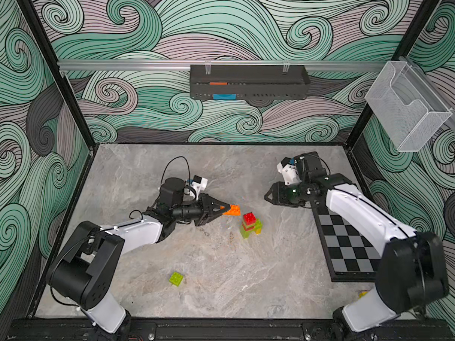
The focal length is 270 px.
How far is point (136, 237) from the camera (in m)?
0.575
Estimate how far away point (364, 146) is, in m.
1.170
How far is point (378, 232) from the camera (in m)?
0.495
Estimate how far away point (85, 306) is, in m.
0.449
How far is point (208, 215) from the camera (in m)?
0.777
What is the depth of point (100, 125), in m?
1.211
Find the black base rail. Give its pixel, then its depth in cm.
(410, 336), 76.0 cm
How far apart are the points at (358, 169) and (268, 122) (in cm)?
45.3
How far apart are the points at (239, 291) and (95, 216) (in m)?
0.573
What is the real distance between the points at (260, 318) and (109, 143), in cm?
94.5
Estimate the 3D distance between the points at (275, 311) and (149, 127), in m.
0.876
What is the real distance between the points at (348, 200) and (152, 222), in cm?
43.9
